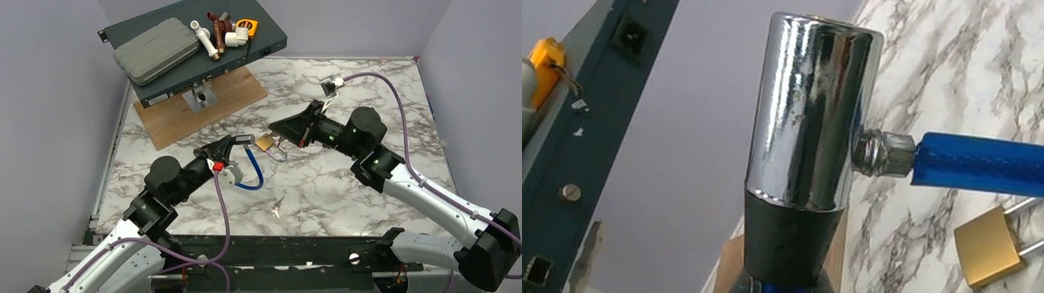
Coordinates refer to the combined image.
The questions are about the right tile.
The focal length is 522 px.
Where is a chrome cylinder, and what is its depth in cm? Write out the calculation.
Pixel: (814, 110)
Edge pixels: (797, 208), (828, 18)
Apparent span = sqrt((828 - 797)^2 + (208 - 18)^2) = 193 px
Physical span ≈ 3.9 cm
Distance = focal length * physical span / apparent span = 522 * 3.9 / 193 = 10.5 cm
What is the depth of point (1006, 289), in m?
0.394
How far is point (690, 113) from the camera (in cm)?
68.8
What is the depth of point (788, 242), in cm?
11.6
